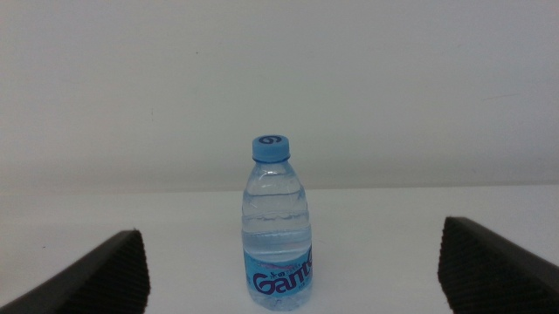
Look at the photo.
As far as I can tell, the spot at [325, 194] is fifty-eight centimetres from the camera.
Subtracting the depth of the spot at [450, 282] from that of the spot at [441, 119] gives fifty-one centimetres.
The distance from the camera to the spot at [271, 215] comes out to thirty-three centimetres.
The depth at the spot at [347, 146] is sixty-four centimetres.
